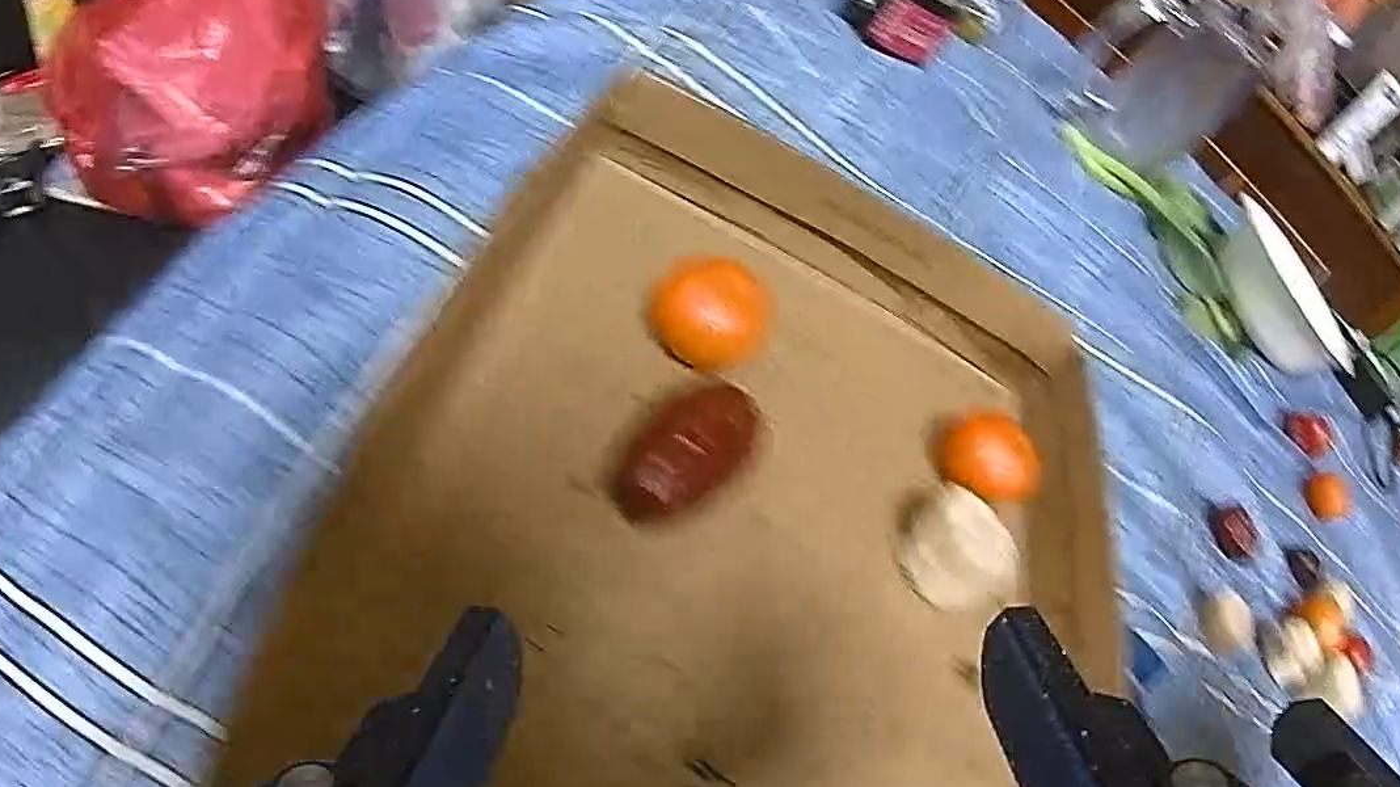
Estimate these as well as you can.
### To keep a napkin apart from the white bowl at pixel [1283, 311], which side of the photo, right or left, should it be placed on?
Left.

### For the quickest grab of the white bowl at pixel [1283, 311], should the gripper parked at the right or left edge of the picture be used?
Right.

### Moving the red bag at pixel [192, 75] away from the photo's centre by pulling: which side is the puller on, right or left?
Left.

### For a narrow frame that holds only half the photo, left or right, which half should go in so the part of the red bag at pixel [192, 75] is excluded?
Right.

